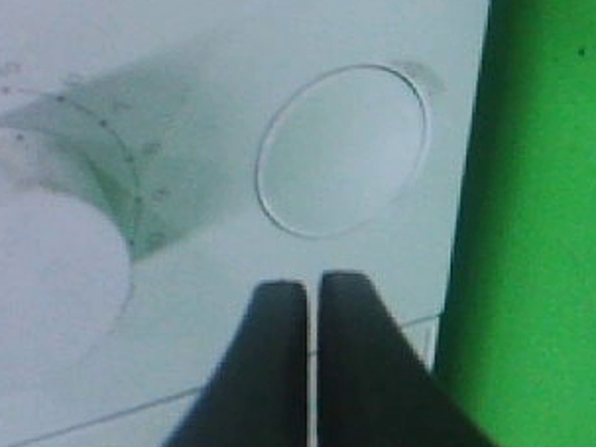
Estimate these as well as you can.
Quick check: how far is pixel [447, 166] from the round button @ [343, 148] in cm? No need to be exact. Number only.
2
Between the round button @ [343, 148] and pixel [526, 140], what's closest to the camera?
round button @ [343, 148]
Guess how far pixel [10, 255] is from the lens. (Unit: cm) No need to be exact. Number only.
14
Report the depth value at pixel [138, 52]. (Unit: cm) No need to be exact. Number only.
14
Find the depth of pixel [28, 197]. (Unit: cm) No need to be exact. Number only.
13
